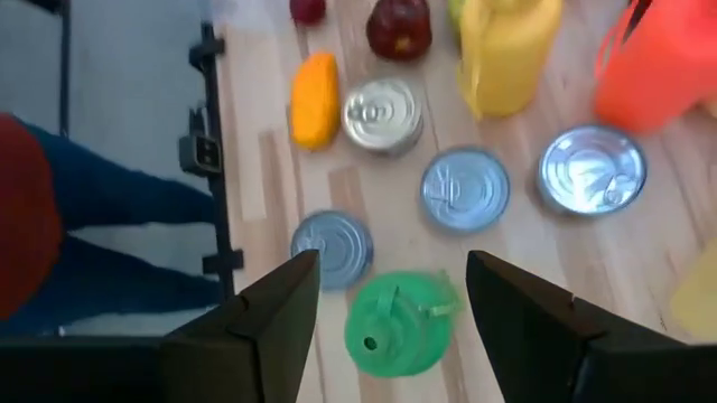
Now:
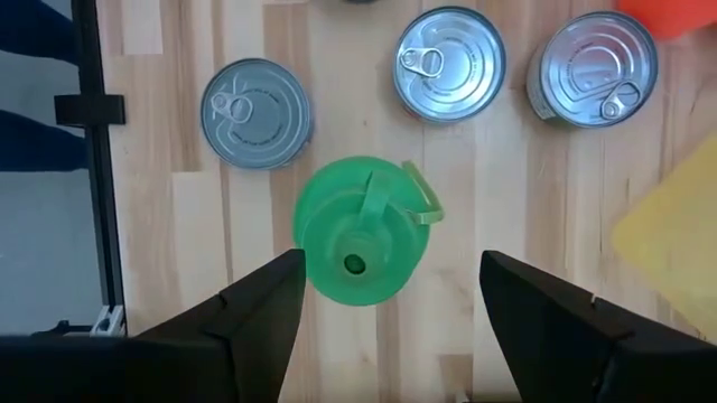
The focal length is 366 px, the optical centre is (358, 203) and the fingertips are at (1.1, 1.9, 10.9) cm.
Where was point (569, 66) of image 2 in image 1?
[565, 171]
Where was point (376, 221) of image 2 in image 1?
[387, 315]
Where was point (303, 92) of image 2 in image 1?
[358, 227]
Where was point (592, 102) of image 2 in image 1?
[594, 194]
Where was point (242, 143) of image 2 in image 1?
[321, 271]
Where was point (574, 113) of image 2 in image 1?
[581, 206]
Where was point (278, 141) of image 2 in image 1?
[346, 266]
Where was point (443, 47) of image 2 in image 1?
[457, 178]
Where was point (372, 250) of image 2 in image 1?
[380, 334]
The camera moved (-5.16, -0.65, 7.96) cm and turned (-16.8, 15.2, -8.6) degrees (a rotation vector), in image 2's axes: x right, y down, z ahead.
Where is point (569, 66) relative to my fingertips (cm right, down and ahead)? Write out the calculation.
Match in image 1: (565, 171)
Lens distortion: small
With the camera's turn undone = (565, 171) rotated by (16.8, -15.2, 8.6) degrees = (469, 90)
Parallax in x = 469 − 569 = -100 px
Pixels from centre = 469 − 358 = 111 px
Depth = (focal length × move right − pixels from centre × move ahead) / parallax = (366 × (-5.16) − 111 × 7.96) / (-100) = (-1888.56 − 883.56) / (-100) = -2772.12 / (-100) = 27.7 cm
Right of the camera ≈ 16.1 cm
Down from the camera ≈ -10.5 cm
Offset = (right, down, depth) − fingertips = (16.1, -10.5, 27.7) − (1.1, 1.9, 10.9) = (15.0, -12.4, 16.8) cm
If I closed now, would that point be between the fingertips? no
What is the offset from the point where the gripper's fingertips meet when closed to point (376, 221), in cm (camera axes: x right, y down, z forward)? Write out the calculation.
Match in image 1: (387, 315)
Lens distortion: small
With the camera's turn undone = (387, 315) rotated by (16.8, -15.2, 8.6) degrees = (281, 201)
Parallax in x = 281 − 376 = -95 px
Pixels from centre = 281 − 358 = -77 px
Depth = (focal length × move right − pixels from centre × move ahead) / parallax = (366 × (-5.16) − (-77) × 7.96) / (-95) = (-1888.56 − (-612.92)) / (-95) = -1275.64 / (-95) = 13.4 cm
Right of the camera = (x − centre x) × depth / focal length = (376 − 358) × 13.4 / 366 = 0.7 cm
Down from the camera = (y − centre y) × depth / focal length = (221 − 203) × 13.4 / 366 = 0.7 cm
Offset = (right, down, depth) − fingertips = (0.7, 0.7, 13.4) − (1.1, 1.9, 10.9) = (-0.4, -1.2, 2.5) cm
If I closed now, would that point be between the fingertips? no
